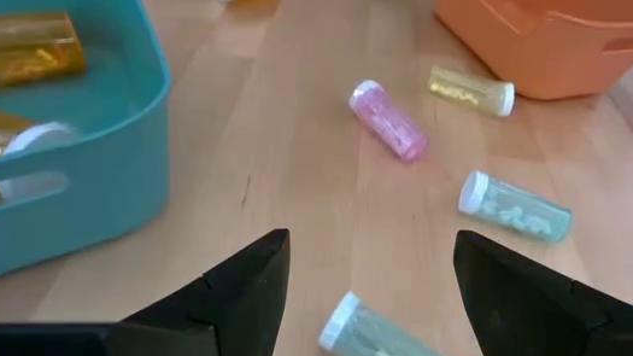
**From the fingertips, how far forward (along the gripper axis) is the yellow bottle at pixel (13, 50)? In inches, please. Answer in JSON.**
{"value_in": 6.5}

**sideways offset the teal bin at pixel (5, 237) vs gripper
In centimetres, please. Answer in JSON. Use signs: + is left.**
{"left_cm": 14.7}

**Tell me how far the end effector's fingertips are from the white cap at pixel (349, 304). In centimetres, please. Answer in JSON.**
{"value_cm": 8.0}

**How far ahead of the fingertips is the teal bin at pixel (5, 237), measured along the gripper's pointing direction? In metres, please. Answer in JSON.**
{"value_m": 0.045}

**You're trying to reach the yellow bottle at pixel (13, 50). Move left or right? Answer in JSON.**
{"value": "left"}

